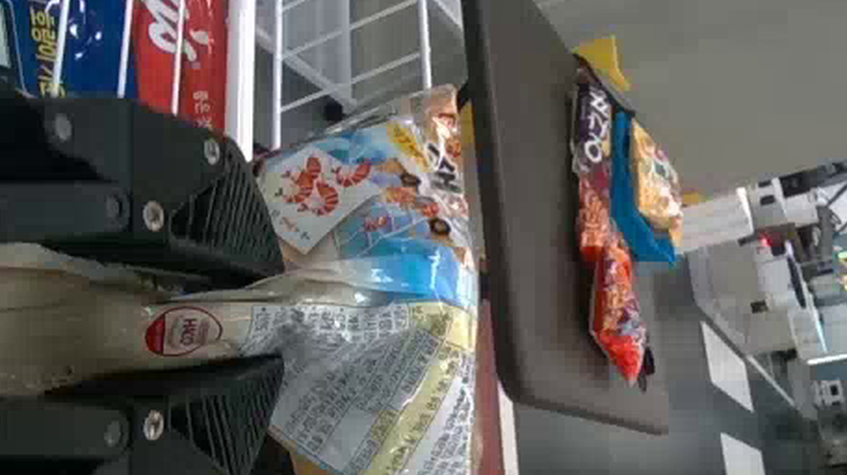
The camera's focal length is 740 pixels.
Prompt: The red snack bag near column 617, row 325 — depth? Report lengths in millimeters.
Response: 1169 mm, roughly.

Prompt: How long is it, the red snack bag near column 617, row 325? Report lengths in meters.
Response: Approximately 0.230 m.

